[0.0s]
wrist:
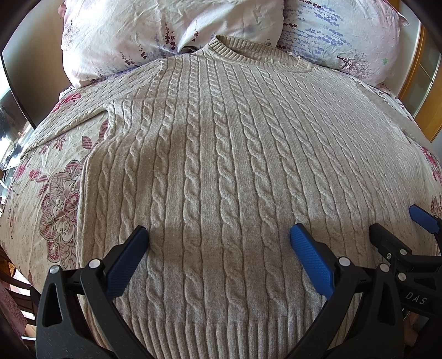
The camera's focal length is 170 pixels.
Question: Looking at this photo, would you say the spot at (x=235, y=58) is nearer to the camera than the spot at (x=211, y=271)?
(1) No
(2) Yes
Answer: (1)

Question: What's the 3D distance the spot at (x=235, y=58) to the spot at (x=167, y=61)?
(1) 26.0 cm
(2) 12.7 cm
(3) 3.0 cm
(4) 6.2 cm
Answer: (2)

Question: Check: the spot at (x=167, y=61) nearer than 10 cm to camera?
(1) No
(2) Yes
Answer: (1)

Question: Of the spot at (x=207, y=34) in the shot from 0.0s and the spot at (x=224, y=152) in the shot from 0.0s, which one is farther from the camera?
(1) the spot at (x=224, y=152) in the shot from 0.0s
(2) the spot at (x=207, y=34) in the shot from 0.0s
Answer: (2)

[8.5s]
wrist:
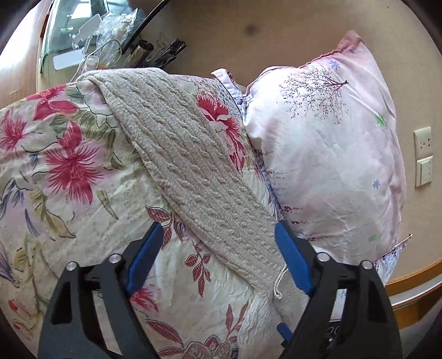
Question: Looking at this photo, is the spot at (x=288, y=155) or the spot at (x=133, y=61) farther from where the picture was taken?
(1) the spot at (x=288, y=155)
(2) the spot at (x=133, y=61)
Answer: (2)

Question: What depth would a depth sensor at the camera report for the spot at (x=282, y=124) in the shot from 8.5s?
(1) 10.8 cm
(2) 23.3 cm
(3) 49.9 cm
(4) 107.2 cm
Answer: (2)

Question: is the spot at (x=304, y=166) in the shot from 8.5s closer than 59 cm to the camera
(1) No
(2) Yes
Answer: (2)

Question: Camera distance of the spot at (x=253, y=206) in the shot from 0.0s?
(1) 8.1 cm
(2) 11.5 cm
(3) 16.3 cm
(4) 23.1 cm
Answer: (2)

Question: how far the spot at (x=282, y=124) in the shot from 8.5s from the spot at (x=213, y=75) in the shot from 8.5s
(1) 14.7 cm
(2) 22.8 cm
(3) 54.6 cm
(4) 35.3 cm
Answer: (1)

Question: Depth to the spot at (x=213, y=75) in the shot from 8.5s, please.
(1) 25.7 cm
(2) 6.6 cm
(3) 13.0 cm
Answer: (1)

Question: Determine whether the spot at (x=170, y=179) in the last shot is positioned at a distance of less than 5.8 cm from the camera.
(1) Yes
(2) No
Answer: (2)

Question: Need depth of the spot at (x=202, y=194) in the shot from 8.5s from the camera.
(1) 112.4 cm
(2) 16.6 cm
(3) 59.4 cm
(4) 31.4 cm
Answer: (2)

